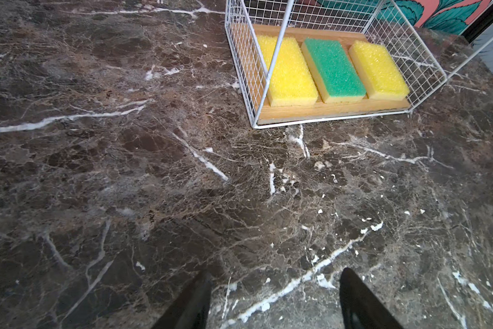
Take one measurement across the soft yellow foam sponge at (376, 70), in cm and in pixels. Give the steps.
Actual size ≈ 12.3 cm
Endpoints: (362, 41), (392, 100)
Size in the image = √((392 − 362)² + (100 − 41)²) = 66 px
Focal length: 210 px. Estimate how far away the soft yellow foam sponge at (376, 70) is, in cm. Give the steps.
Distance from the camera = focal length × actual size / size in the image = 210 × 12.3 / 66 = 39.1 cm
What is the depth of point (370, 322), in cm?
6.6
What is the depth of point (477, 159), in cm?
37.8
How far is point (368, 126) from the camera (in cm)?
34.4
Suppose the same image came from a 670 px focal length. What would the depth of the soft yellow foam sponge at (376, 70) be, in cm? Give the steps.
Distance from the camera = focal length × actual size / size in the image = 670 × 12.3 / 66 = 124.9 cm
